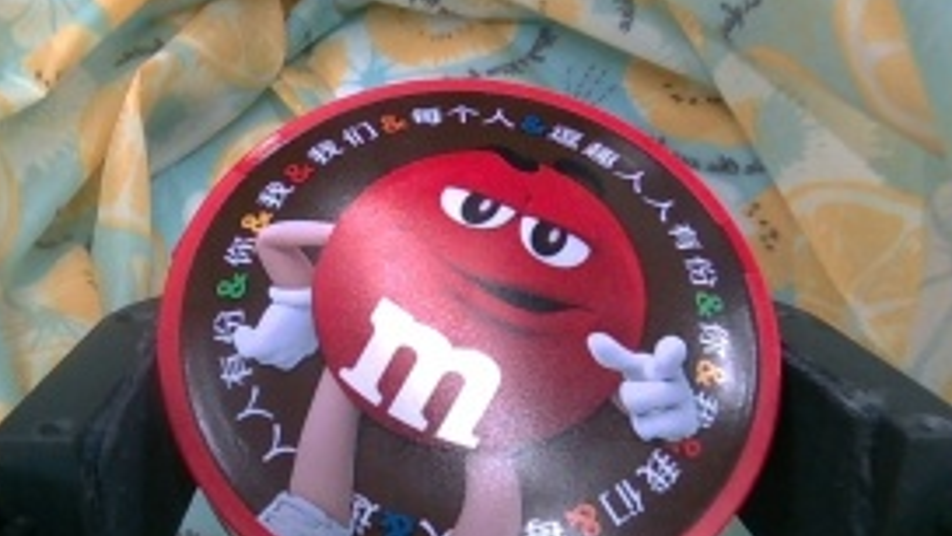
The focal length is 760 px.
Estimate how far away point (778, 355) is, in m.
0.080
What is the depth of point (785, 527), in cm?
8.4
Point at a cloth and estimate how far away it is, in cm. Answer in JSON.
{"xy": [855, 47], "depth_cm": 11.9}
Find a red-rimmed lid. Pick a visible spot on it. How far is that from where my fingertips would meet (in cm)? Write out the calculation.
Where the fingertips would meet: pixel (468, 362), depth ≈ 11.2 cm
Red-rimmed lid: pixel (467, 352), depth ≈ 7.9 cm
Ahead = object depth - fingertip depth = 7.9 - 11.2 = -3.3 cm
Right of the fingertips ≈ -0.3 cm
Down from the fingertips ≈ -0.3 cm
Straight-line distance = √(ahead² + right² + down²) = √((-3.3)² + (-0.3)² + (-0.3)²) = 3.3 cm
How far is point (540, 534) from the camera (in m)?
0.071
